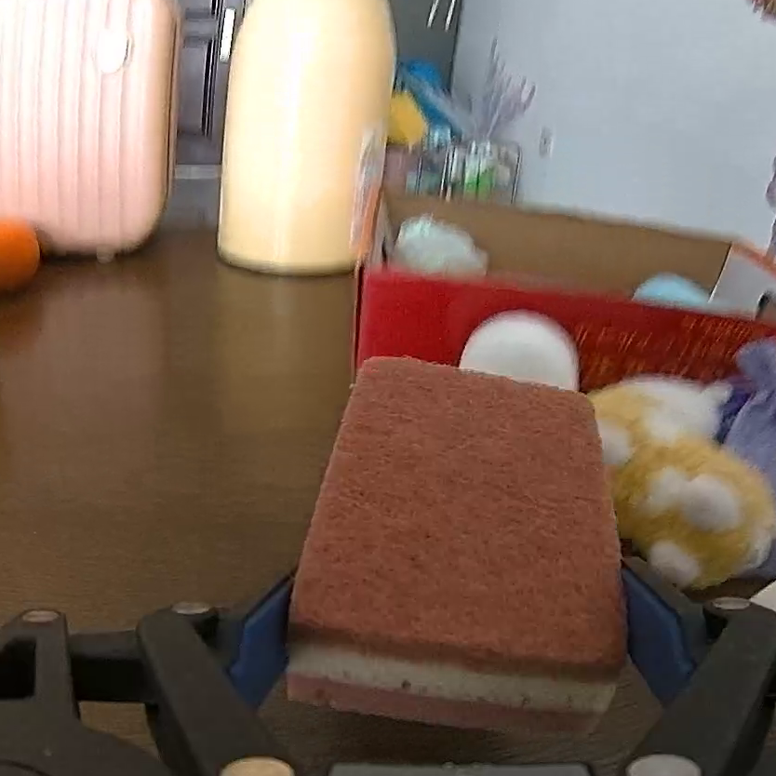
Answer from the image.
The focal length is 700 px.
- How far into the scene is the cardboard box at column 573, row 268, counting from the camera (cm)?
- 59.6 cm
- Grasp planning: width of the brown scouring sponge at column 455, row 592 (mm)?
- 63 mm
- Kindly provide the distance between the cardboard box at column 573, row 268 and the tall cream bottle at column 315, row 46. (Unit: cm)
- 28.7 cm
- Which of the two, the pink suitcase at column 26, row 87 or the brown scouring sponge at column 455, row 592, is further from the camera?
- the pink suitcase
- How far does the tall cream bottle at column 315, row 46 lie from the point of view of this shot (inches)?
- 18.6 in
